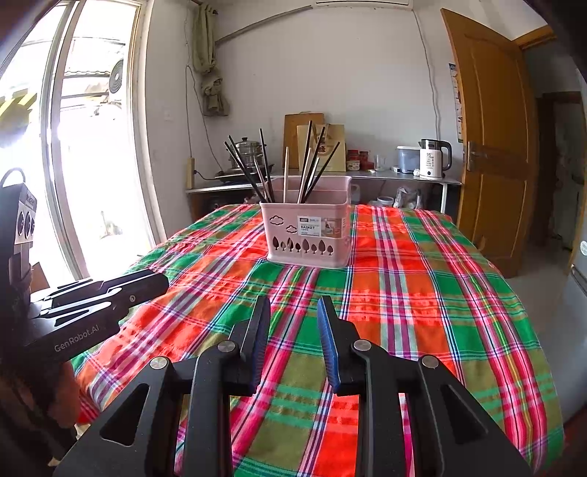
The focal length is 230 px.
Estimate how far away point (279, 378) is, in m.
0.196
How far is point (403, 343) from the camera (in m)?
0.213
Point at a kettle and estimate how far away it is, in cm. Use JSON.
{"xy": [431, 153], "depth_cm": 102.7}
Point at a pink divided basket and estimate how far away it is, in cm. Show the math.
Location: (310, 234)
Opposite edges: (263, 221), (349, 222)
Apparent span = sqrt((349 - 263)**2 + (222 - 221)**2) = 86 px
True span ~ 14.6 cm
Depth = focal length * true span / apparent span = 230 * 14.6 / 86 = 39.0 cm
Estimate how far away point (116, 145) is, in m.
1.141
